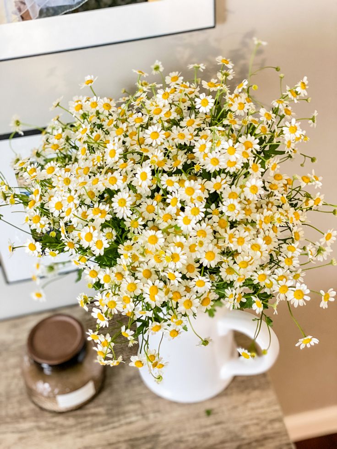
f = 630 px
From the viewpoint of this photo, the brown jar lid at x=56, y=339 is 86.4 centimeters away.
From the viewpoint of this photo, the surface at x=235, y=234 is 65.4 centimeters away.
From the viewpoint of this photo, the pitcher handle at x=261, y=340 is 74.3 centimeters away.
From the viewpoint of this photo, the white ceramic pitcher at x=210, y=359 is 80.8 centimeters away.
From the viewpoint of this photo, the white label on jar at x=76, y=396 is 84.3 centimeters away.
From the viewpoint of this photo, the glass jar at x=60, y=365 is 83.2 centimeters away.
